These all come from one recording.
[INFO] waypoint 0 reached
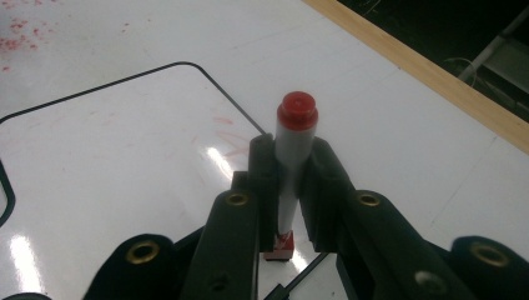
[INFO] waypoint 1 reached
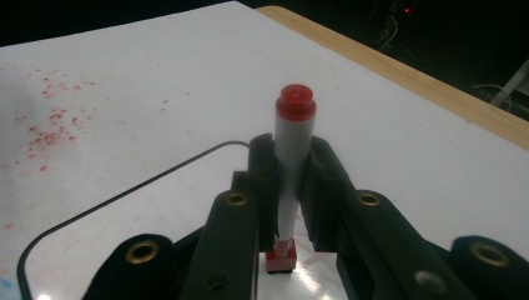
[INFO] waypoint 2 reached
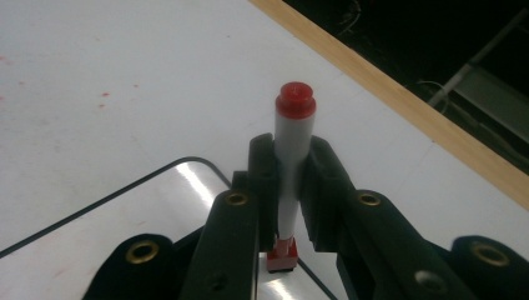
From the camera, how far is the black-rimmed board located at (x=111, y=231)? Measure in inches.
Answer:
5.7
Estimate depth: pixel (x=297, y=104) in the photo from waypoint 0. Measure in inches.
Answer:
3.0
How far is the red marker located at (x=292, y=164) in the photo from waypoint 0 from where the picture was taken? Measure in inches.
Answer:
3.5
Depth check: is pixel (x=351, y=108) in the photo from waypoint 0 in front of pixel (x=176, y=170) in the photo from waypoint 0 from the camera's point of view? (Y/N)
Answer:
N
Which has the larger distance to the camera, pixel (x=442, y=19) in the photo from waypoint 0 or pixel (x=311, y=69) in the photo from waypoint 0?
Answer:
pixel (x=442, y=19) in the photo from waypoint 0
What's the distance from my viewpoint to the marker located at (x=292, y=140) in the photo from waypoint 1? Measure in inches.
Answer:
3.3
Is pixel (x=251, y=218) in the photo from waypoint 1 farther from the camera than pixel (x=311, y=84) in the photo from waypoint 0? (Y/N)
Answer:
N
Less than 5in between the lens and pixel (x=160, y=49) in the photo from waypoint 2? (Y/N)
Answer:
N
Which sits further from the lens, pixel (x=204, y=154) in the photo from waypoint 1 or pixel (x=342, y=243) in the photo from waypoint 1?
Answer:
pixel (x=204, y=154) in the photo from waypoint 1
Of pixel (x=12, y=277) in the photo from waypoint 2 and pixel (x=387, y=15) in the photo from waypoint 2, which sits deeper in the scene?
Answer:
pixel (x=387, y=15) in the photo from waypoint 2
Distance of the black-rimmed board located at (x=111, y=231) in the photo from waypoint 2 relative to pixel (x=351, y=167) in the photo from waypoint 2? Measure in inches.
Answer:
6.9
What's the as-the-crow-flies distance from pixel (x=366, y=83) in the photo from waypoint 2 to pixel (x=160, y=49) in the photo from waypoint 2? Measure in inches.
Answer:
9.6
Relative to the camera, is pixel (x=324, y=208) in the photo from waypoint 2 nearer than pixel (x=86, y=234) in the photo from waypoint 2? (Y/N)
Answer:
Y
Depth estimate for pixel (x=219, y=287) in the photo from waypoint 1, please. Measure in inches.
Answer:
1.9
